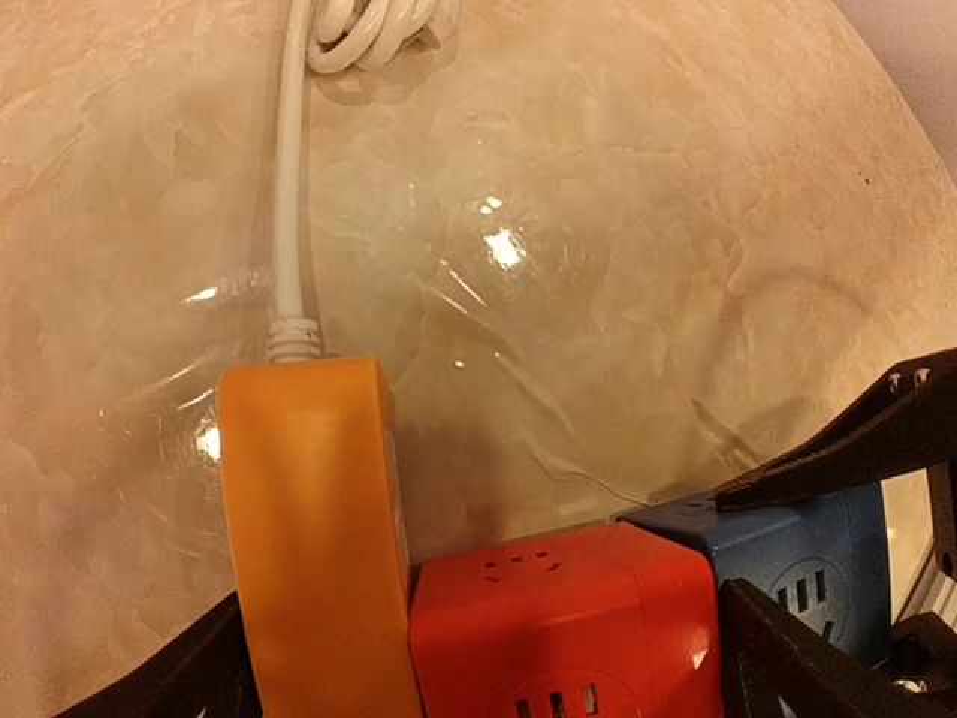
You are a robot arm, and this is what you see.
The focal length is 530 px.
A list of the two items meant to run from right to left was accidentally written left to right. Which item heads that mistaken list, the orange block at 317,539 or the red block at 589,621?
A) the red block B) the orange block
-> B)
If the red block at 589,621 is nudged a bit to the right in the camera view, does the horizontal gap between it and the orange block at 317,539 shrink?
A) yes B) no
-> B)
